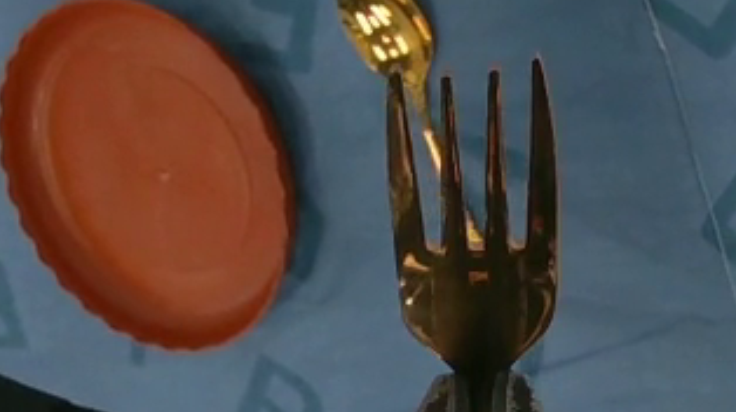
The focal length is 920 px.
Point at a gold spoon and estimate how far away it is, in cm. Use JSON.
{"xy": [383, 19], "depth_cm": 36.1}
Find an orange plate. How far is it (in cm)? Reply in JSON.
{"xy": [144, 165], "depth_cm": 45.2}
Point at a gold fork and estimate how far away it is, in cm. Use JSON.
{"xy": [476, 300], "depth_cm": 13.5}
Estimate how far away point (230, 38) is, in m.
0.407
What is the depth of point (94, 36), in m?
0.431
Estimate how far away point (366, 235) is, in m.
0.415
